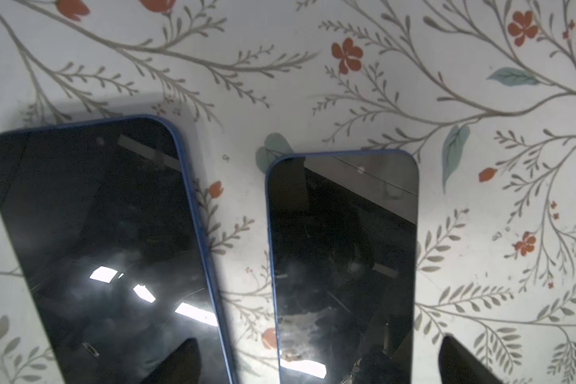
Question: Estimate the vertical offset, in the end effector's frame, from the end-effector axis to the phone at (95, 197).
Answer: 4.0 centimeters up.

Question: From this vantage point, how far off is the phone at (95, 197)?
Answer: 10.8 centimeters.

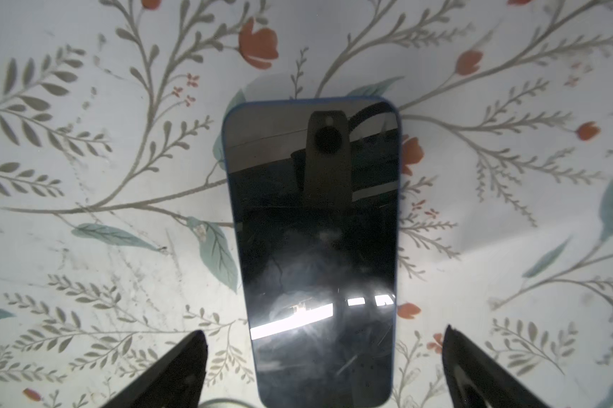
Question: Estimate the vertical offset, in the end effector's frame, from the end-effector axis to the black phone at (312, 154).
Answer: 6.2 centimeters up.

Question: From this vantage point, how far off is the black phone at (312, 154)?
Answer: 10.3 centimeters.

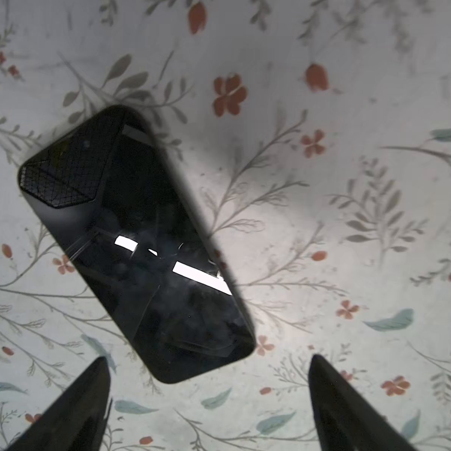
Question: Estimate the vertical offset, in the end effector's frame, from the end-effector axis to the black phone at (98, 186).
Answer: 4.9 centimeters up.

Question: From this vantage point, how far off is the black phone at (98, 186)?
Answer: 12.1 centimeters.

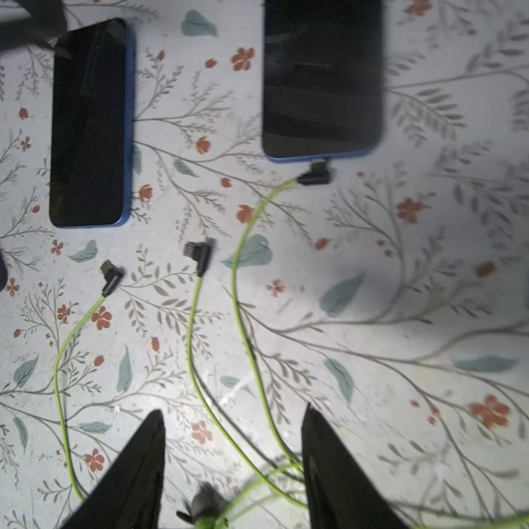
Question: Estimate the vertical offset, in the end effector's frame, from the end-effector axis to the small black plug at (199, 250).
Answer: 0.5 centimeters up.

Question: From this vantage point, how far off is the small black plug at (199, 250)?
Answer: 19.8 centimeters.

